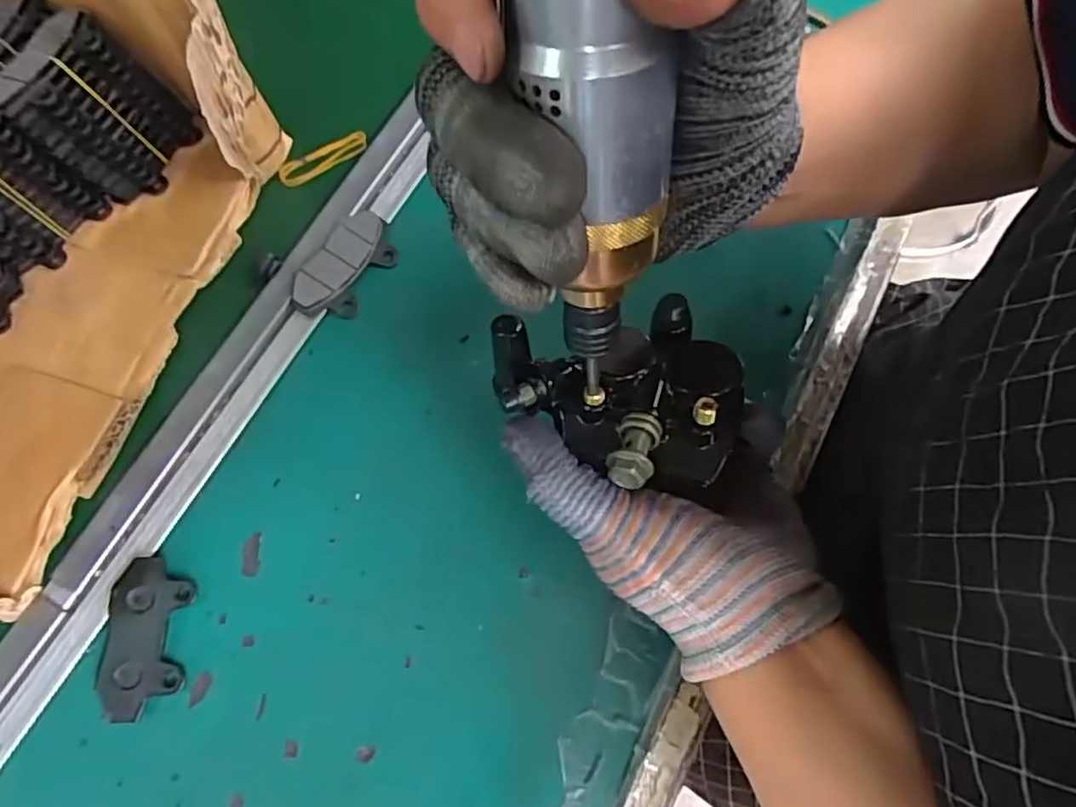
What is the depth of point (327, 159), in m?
0.422
